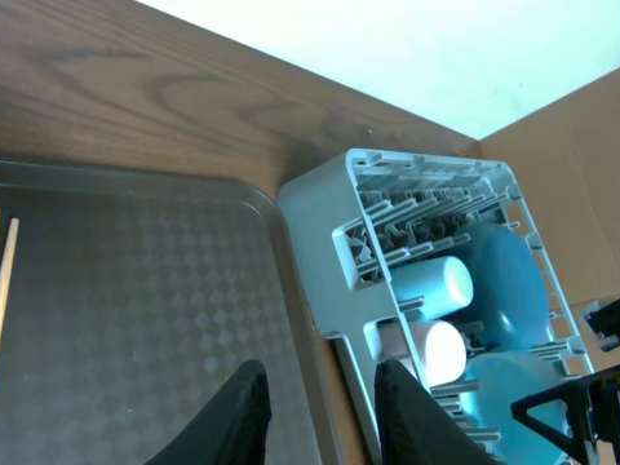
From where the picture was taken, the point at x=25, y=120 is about 31.2 cm away.
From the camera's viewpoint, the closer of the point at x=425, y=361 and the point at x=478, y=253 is the point at x=425, y=361.
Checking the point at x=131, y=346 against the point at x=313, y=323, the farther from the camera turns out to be the point at x=313, y=323.
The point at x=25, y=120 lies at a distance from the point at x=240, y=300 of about 21.7 cm.
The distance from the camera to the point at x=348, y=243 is 41.3 cm.
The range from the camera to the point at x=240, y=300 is 38.3 cm.
